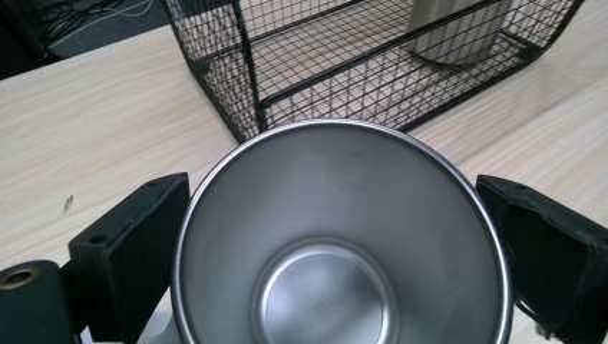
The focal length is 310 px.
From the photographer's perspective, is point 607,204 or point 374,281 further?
point 607,204

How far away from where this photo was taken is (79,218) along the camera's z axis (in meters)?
0.240

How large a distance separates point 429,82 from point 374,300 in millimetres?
268

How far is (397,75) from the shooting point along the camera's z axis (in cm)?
31.8

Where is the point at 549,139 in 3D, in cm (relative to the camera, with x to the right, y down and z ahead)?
(21.0, -2.8, 26.4)

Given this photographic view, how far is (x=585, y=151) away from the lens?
255mm

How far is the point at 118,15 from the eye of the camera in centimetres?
164.4

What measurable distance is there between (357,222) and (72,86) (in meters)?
0.372

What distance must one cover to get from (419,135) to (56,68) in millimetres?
403

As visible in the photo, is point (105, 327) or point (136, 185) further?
point (136, 185)

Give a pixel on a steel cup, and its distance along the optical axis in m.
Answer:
(340, 244), 0.105 m

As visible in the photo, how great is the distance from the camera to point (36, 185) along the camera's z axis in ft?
0.852

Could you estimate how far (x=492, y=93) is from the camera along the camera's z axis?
29.9cm

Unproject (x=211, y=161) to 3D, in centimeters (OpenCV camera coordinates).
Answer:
(-7.9, -0.9, 26.6)

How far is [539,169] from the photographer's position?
0.809ft

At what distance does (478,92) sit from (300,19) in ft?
0.722

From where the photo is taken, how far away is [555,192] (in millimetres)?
234

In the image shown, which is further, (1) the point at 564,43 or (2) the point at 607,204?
(1) the point at 564,43
